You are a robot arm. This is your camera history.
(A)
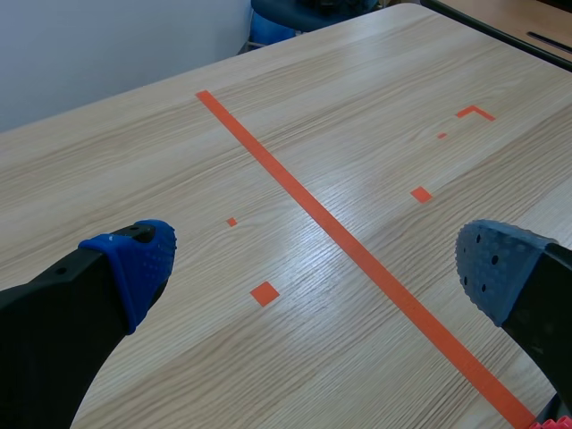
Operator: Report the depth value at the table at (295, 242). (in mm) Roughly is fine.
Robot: 360 mm
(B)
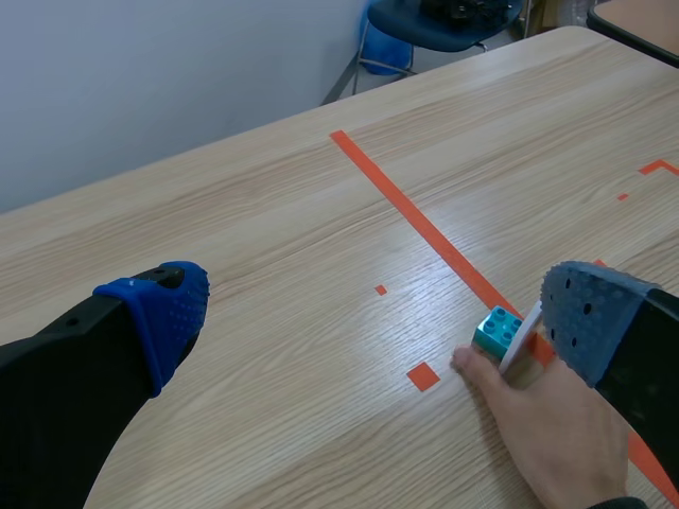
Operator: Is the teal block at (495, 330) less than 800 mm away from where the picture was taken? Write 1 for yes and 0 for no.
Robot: 1
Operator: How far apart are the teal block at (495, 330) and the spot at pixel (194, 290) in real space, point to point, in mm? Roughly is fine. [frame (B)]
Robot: 293 mm
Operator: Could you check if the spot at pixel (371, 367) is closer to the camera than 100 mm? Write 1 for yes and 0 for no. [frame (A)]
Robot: 0
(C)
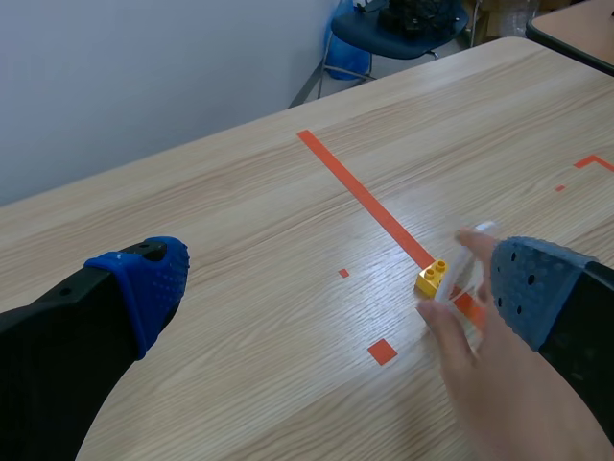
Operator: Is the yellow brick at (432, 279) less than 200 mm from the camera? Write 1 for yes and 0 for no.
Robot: 0
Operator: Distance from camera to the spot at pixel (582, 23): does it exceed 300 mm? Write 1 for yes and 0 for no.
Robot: 1
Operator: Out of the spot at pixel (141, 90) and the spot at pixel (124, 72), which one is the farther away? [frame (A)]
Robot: the spot at pixel (124, 72)
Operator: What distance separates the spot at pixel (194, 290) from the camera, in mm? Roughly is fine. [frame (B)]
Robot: 106 mm
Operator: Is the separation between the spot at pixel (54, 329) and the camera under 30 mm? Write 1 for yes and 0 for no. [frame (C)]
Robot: 0
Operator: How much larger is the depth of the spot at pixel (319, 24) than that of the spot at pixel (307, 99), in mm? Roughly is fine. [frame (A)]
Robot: 859 mm
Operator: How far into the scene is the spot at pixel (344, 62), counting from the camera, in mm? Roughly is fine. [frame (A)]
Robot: 580 mm
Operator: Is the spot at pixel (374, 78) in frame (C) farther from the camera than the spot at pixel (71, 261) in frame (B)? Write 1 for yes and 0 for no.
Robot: 1
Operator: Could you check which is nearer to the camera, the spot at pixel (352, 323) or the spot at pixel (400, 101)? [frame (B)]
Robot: the spot at pixel (352, 323)
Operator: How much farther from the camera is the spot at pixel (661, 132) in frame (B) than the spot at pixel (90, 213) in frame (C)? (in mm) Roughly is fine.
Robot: 90 mm
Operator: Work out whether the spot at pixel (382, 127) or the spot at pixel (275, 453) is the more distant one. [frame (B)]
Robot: the spot at pixel (382, 127)
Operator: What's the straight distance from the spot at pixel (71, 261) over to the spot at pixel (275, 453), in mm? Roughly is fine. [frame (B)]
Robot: 286 mm
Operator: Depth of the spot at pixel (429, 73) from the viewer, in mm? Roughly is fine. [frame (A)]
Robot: 567 mm
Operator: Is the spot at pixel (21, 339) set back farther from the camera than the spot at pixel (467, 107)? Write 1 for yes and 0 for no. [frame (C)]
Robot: 0
